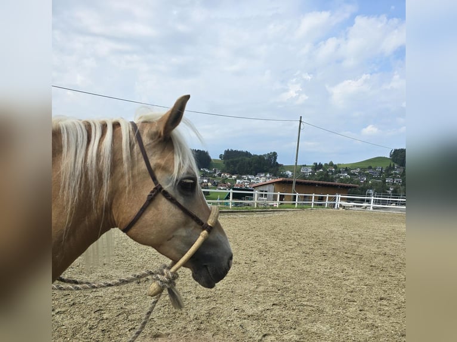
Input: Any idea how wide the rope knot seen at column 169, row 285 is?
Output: About 7.6 centimeters across.
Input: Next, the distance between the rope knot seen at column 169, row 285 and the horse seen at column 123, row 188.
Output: Best guess: 41.0 centimeters.
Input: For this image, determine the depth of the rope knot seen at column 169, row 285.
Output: 117.4 centimeters.
